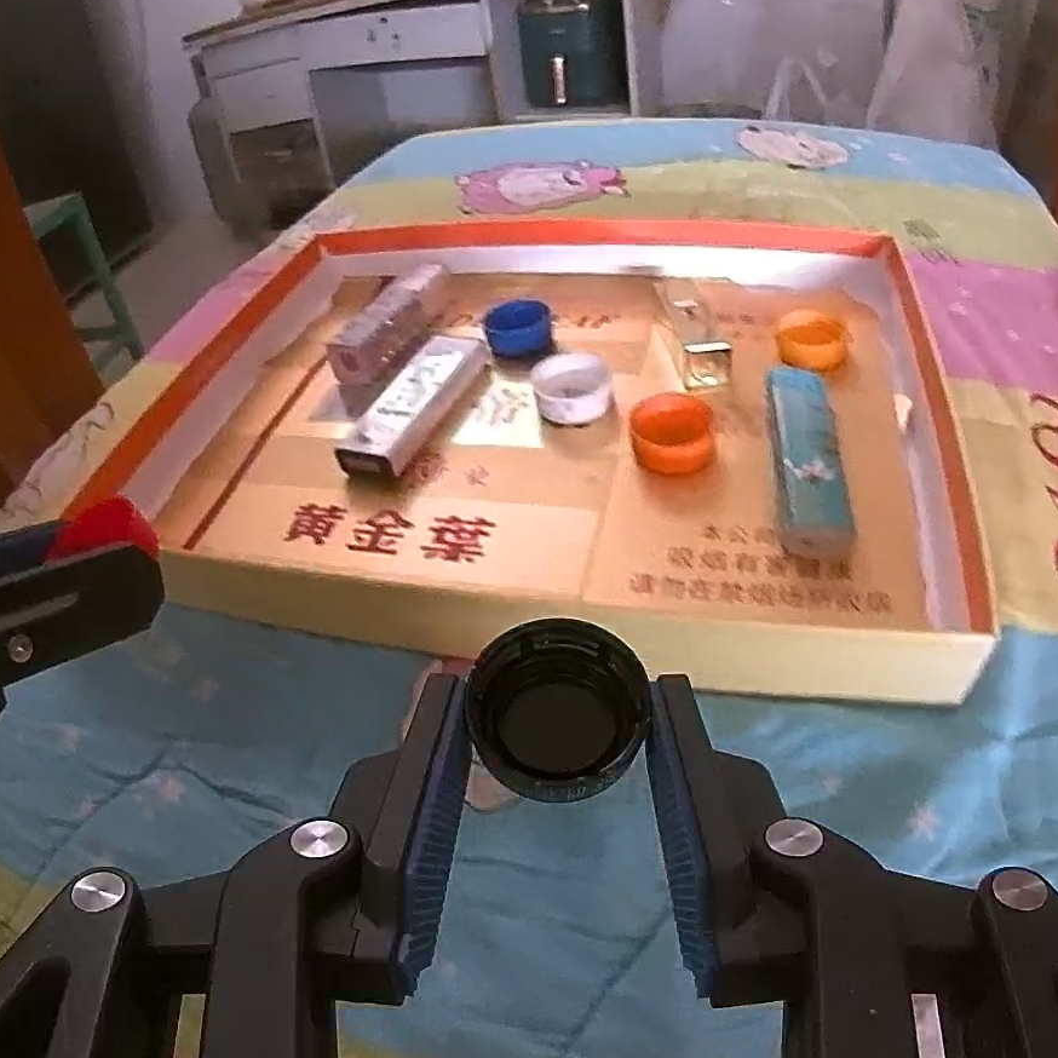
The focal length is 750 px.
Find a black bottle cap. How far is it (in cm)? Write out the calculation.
Pixel: (553, 697)
Edges: (558, 619), (558, 800)
Size in pixels = 800 - 619 = 181 px
Real size: about 3.1 cm
Depth = focal length * real size / size in pixels = 750 * 3.1 / 181 = 12.8 cm
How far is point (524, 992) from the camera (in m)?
0.141
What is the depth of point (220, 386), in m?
0.313
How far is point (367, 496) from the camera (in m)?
0.262
